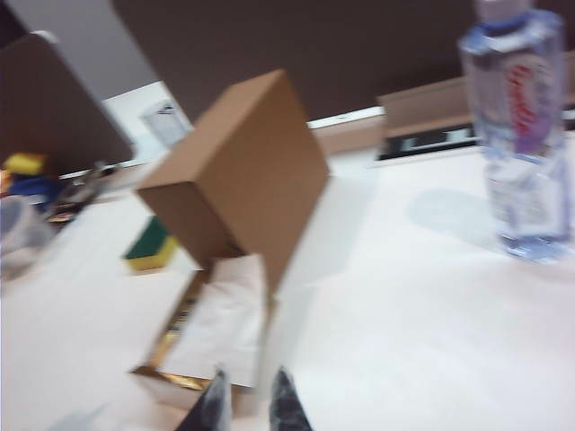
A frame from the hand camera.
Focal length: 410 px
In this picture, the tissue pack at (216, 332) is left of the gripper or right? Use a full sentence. With respect to the fingers, the tissue pack at (216, 332) is located on the left.
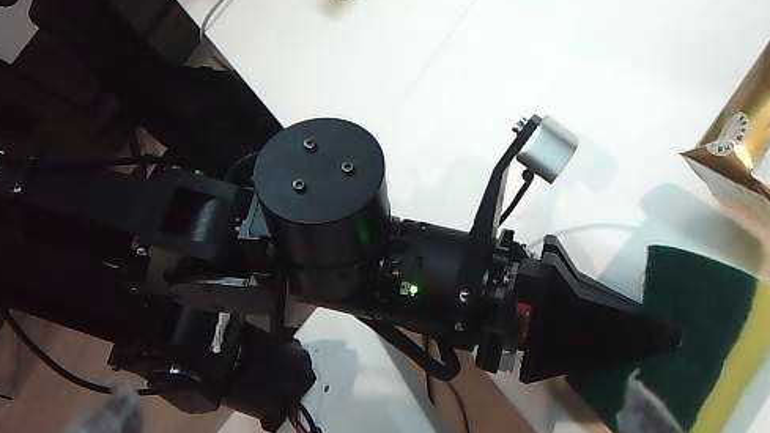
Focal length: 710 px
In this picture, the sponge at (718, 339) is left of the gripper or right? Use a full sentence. With respect to the fingers, the sponge at (718, 339) is located on the right.
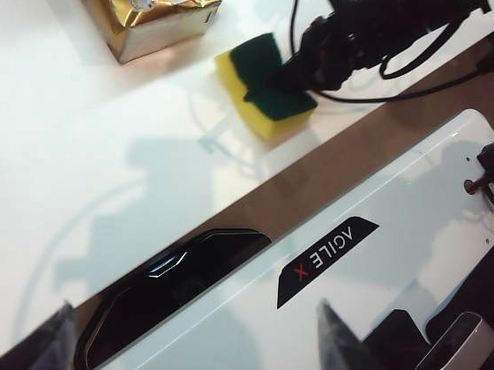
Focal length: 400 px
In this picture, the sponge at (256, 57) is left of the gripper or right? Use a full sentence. With respect to the fingers, the sponge at (256, 57) is located on the right.
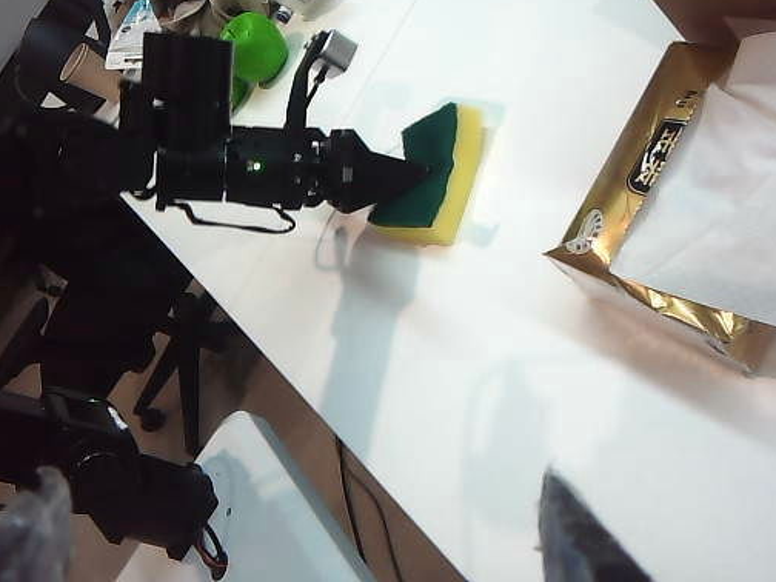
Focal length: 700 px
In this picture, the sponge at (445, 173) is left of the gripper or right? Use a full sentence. With respect to the fingers, the sponge at (445, 173) is located on the right.
